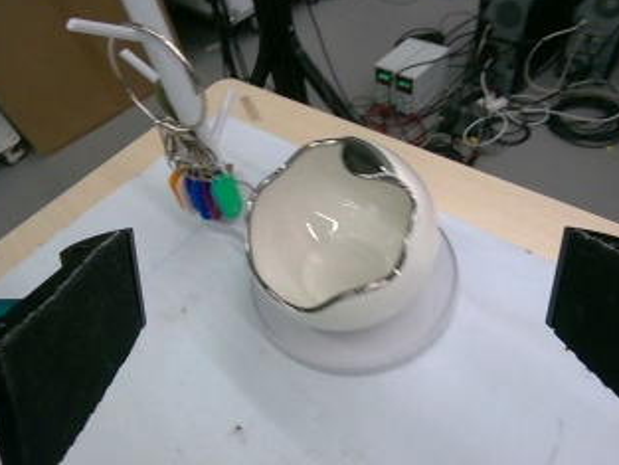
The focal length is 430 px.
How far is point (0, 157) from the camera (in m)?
1.774
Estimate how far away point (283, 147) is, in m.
0.483
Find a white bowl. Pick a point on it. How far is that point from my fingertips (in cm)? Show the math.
Where the fingertips would meet: at (332, 259), depth ≈ 11.2 cm
White bowl: at (341, 214), depth ≈ 34.3 cm
Forward = object depth - fingertip depth = 34.3 - 11.2 = 23.1 cm
Right of the fingertips ≈ 2.5 cm
Down from the fingertips ≈ -1.9 cm
Distance = √(forward² + right² + down²) = √(23.1² + 2.5² + (-1.9)²) = 23.3 cm
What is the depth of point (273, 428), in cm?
29.5
